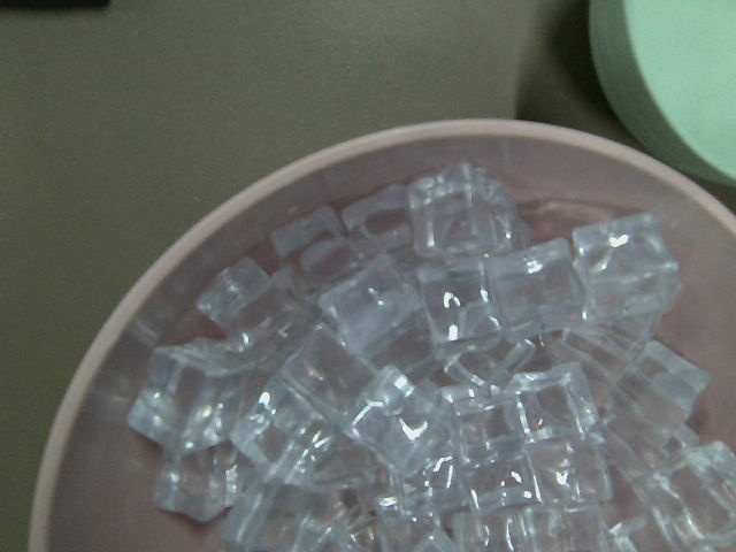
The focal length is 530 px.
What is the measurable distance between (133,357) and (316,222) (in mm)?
59

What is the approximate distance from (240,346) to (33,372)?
0.331 feet

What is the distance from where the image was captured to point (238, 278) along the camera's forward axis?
150 mm

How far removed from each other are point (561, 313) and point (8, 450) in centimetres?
20.5

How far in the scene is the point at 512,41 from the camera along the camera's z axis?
217 mm

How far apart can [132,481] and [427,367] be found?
0.090 meters

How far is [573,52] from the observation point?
22.2 cm

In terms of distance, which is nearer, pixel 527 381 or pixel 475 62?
pixel 527 381

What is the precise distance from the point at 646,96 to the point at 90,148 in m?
0.193

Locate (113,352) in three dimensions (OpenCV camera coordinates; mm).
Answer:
(-53, 16, 111)

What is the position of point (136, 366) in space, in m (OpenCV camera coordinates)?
(-0.057, 0.022, 0.130)

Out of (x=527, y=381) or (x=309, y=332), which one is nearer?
(x=309, y=332)

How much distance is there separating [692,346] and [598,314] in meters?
0.042

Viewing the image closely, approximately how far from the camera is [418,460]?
6.38 inches

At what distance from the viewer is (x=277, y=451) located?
0.160 m

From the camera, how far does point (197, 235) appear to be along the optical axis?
108 mm

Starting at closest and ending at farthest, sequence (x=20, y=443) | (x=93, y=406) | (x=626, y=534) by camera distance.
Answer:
(x=93, y=406)
(x=626, y=534)
(x=20, y=443)

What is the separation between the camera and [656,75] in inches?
8.78

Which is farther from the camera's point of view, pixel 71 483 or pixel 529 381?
pixel 529 381

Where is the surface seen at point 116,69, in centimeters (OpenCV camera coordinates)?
(-9.3, -7.5, 19.5)

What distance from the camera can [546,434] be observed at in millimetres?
180

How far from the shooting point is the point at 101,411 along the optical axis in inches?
4.73

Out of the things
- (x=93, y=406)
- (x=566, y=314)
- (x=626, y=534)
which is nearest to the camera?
(x=93, y=406)
